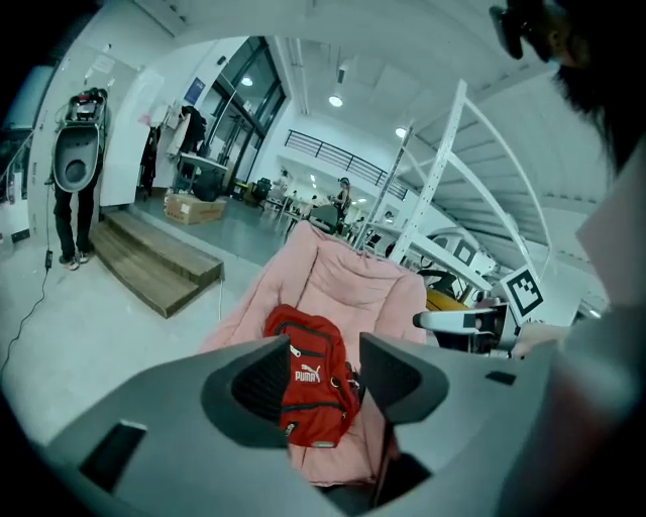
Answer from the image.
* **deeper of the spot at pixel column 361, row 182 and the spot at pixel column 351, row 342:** spot at pixel column 361, row 182
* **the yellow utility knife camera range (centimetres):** not in this picture
